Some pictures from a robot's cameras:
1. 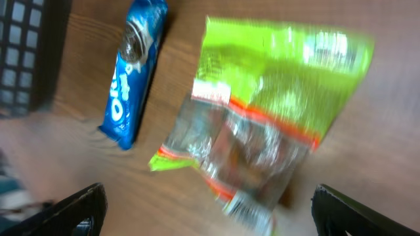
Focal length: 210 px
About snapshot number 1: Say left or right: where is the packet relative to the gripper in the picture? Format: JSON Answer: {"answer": "right"}
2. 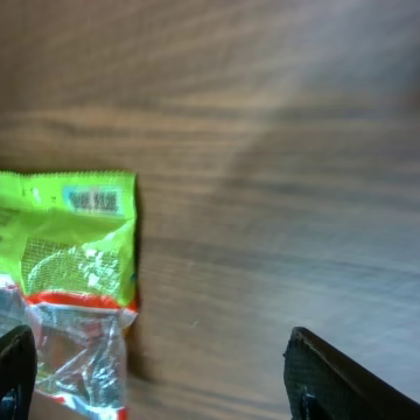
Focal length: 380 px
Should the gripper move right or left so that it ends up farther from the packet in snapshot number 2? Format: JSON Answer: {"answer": "right"}
